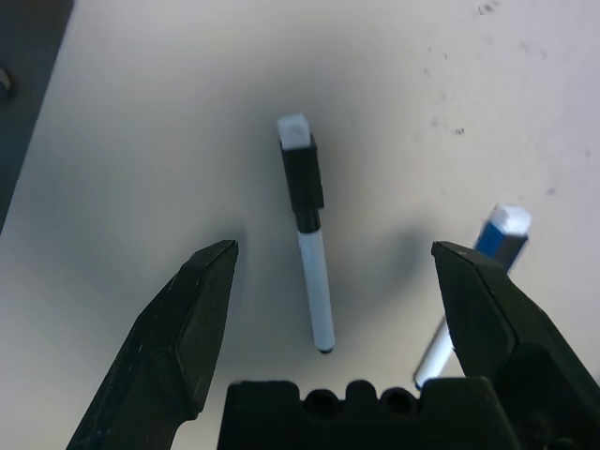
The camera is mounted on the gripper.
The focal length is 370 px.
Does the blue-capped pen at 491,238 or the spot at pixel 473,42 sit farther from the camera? The blue-capped pen at 491,238.
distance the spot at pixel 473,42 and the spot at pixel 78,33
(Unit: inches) 4.7 in.
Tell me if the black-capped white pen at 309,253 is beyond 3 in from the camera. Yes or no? Yes.
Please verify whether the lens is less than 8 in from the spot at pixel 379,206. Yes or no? Yes.
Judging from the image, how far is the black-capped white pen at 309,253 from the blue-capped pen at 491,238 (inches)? 2.9 in.
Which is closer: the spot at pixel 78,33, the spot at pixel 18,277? The spot at pixel 78,33.
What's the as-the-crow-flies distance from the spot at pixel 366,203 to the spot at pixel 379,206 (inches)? 0.2 in.
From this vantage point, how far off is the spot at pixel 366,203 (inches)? 5.6 in.
